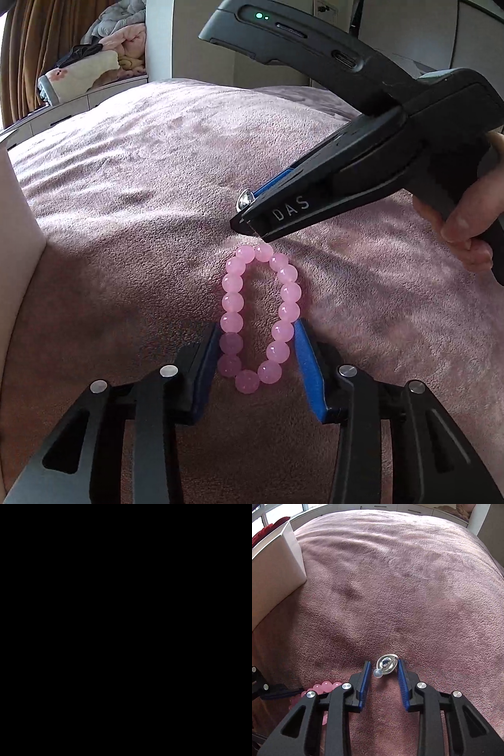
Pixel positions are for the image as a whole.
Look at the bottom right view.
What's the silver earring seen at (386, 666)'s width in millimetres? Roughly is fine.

I'd say 18 millimetres.

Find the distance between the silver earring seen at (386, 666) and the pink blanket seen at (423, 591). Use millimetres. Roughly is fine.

Approximately 97 millimetres.

